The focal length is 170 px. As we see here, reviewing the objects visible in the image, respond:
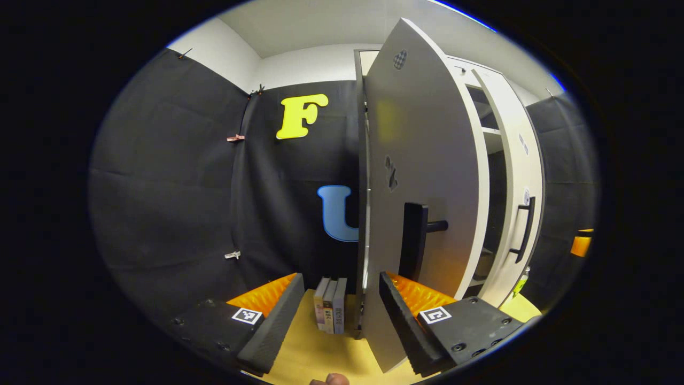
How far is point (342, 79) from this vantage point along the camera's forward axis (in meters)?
0.874

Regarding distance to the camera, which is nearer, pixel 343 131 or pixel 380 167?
pixel 380 167

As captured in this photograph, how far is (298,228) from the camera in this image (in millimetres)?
894

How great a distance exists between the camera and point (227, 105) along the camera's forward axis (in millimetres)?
693

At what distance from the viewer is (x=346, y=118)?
0.879m

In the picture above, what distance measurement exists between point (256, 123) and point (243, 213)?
59.7 centimetres

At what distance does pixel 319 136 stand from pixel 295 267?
0.856 metres

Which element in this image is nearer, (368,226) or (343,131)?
(368,226)

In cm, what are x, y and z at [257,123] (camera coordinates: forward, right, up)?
(85.3, -50.2, 48.5)

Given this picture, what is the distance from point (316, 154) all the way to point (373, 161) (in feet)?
1.974

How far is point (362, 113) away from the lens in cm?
35.6

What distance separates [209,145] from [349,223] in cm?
87.7

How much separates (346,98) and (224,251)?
118.0cm

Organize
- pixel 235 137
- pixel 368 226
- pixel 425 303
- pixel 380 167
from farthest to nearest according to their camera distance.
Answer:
1. pixel 235 137
2. pixel 368 226
3. pixel 380 167
4. pixel 425 303

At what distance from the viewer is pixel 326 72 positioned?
0.873 meters

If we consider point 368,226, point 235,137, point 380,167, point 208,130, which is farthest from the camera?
point 235,137

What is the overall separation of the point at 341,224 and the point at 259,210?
1.508 feet

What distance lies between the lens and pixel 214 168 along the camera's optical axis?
0.670 meters

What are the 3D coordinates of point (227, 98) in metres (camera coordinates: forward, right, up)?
(0.678, -0.667, 0.638)

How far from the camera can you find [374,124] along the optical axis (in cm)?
33.1

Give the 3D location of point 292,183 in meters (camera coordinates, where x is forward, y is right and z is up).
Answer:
(0.889, -0.264, 0.067)

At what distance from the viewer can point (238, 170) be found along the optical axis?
813mm

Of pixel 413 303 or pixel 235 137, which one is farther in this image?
pixel 235 137
